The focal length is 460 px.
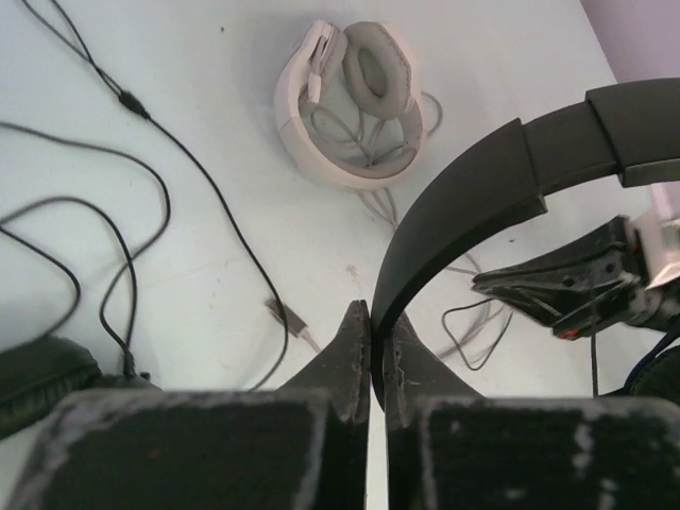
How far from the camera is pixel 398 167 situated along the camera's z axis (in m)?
0.54

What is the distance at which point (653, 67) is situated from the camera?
75.4cm

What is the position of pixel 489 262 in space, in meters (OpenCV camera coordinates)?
(0.198, 0.010, 0.589)

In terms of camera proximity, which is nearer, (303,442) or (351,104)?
(303,442)

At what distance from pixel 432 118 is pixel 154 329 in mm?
439

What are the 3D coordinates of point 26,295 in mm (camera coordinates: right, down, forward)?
(-279, 37, 436)

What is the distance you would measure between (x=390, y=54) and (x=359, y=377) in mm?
500

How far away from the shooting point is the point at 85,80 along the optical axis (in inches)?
19.91

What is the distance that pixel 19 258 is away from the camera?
0.44m

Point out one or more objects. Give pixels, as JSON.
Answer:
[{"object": "band", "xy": [571, 138]}]

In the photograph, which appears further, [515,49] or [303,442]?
[515,49]

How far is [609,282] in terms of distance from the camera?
1.034 ft

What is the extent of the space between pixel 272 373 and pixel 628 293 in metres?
0.33

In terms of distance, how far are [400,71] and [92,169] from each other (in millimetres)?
341

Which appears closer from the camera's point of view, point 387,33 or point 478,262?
point 387,33

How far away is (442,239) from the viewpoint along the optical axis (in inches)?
3.48

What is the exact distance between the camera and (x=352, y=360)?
9.3 centimetres

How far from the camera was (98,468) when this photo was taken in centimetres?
3.3
